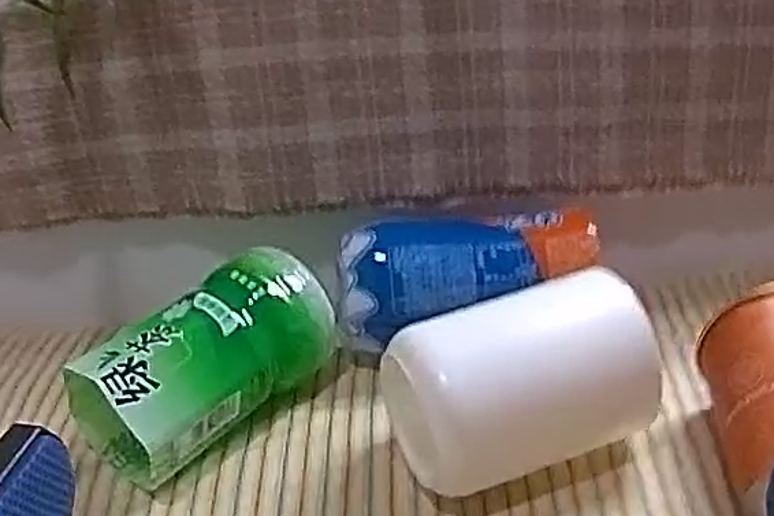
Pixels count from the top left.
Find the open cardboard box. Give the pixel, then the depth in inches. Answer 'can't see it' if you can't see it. can't see it
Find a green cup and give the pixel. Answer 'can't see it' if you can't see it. <205, 367>
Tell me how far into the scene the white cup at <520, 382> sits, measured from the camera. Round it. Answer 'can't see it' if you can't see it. About 12 in from the camera.
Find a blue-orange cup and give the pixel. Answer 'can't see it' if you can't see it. <464, 259>
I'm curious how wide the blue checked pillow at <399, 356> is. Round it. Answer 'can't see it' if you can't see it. can't see it
